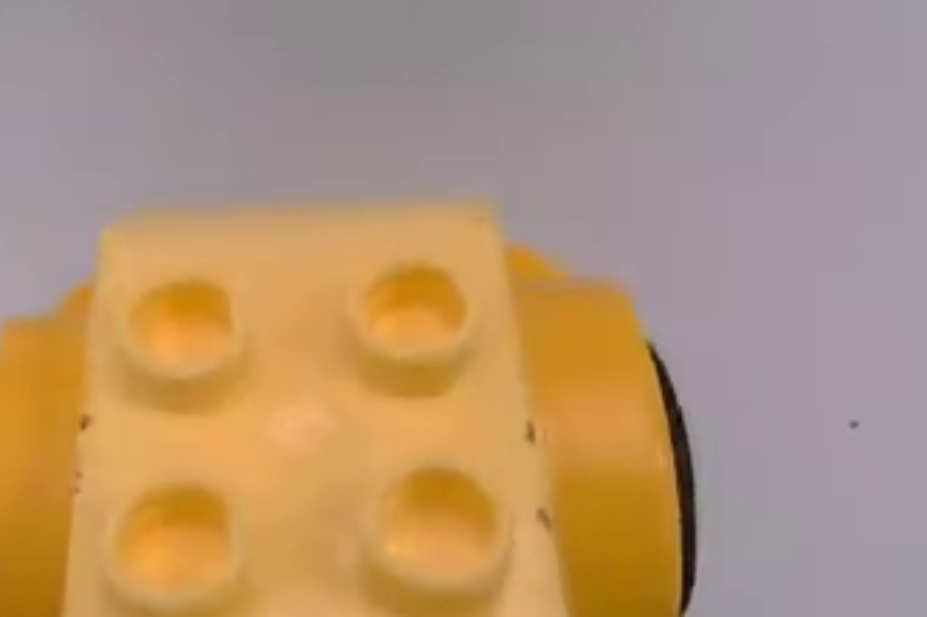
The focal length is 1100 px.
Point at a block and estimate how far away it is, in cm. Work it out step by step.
Location: (314, 485)
Edges: (80, 459), (532, 431)
Span in pixels = sqrt((532 - 80)^2 + (459 - 431)^2) = 453 px
Actual span: about 3.1 cm
Distance = focal length * actual span / span in pixels = 1100 * 3.1 / 453 = 7.5 cm
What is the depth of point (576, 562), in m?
0.08
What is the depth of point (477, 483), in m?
0.07
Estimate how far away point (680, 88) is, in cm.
15.2
